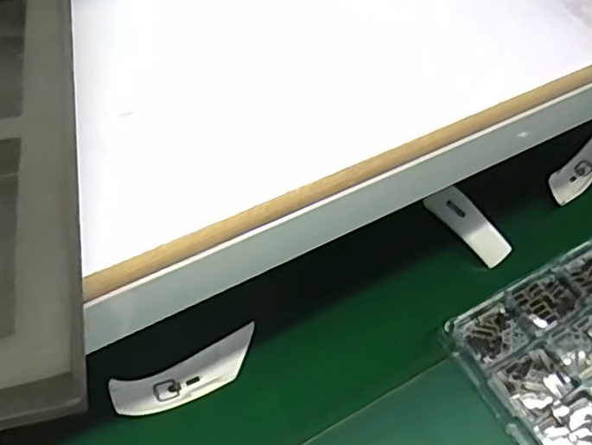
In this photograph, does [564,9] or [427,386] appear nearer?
[564,9]

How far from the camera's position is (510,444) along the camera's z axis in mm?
679

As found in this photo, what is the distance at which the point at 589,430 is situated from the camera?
0.692 meters

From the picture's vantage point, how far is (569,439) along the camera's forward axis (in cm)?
68.2

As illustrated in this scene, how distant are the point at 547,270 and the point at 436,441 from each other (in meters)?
0.301

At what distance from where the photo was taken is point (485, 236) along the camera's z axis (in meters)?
0.844

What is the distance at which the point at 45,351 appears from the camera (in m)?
0.203

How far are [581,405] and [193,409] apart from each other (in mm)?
456

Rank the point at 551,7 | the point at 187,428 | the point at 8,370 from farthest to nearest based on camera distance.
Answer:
the point at 187,428 > the point at 551,7 > the point at 8,370

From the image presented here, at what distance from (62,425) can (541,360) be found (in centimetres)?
56.3

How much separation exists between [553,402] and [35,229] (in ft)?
2.168

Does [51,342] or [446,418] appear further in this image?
[446,418]

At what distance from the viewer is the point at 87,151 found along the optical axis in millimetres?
311

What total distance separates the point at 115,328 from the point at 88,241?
0.207 m

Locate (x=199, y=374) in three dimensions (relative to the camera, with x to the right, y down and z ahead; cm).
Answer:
(-11.7, 18.3, 71.8)

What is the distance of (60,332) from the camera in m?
0.209

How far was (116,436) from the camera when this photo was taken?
0.637 meters

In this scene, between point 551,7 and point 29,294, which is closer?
point 29,294

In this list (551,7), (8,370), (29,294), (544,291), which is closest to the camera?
(8,370)

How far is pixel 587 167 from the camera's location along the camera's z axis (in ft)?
3.206

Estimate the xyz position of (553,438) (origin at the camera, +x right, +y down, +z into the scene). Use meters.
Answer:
(0.294, 0.246, 0.681)

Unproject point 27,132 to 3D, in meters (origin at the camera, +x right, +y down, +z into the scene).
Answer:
(-0.122, -0.040, 0.270)

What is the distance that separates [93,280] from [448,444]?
0.534 m
